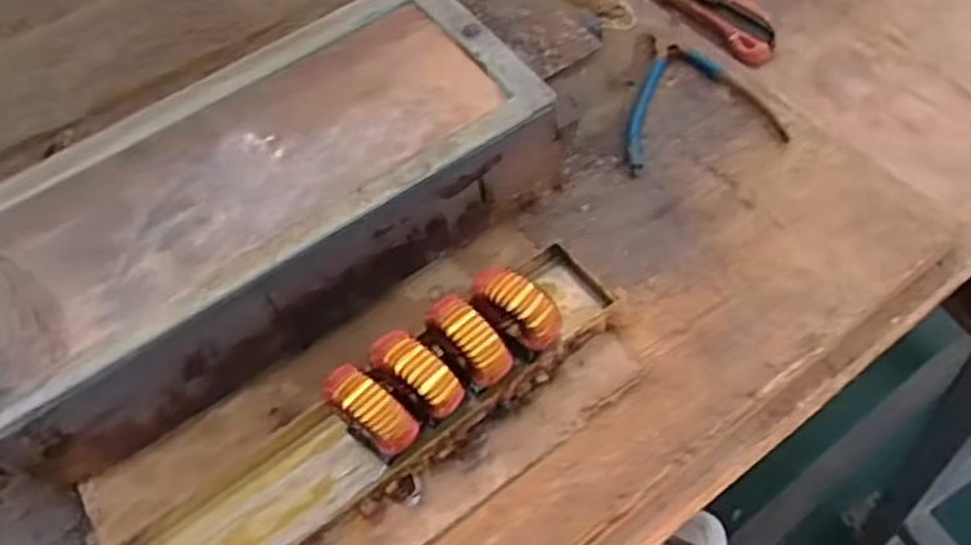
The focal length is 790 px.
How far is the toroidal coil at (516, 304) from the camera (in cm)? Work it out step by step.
Edges: (477, 274), (558, 339)
True span ≈ 5.6 cm
Span in the image = sqrt((558 - 477)^2 + (339 - 274)^2) = 104 px
Distance from the camera = focal length * true span / span in the image = 790 * 5.6 / 104 = 42.5 cm
